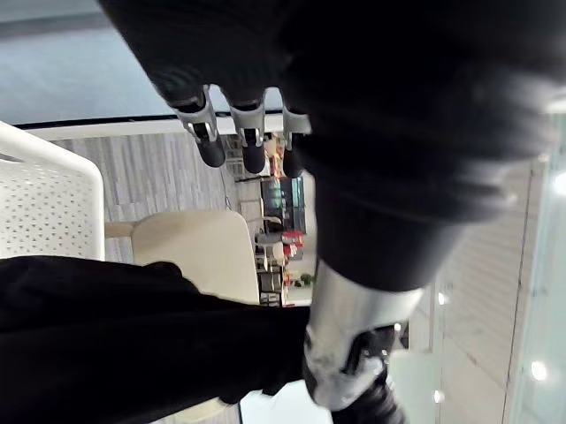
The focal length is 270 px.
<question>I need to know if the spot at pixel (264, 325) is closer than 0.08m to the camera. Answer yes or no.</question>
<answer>no</answer>
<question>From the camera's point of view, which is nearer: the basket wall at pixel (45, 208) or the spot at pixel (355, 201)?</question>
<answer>The spot at pixel (355, 201) is nearer.</answer>
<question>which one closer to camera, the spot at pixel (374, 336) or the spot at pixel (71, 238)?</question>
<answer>Closer: the spot at pixel (374, 336)</answer>
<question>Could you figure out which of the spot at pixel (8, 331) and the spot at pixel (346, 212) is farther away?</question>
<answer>The spot at pixel (8, 331), by depth.</answer>
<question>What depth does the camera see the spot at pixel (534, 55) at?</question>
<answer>The depth is 0.044m.</answer>
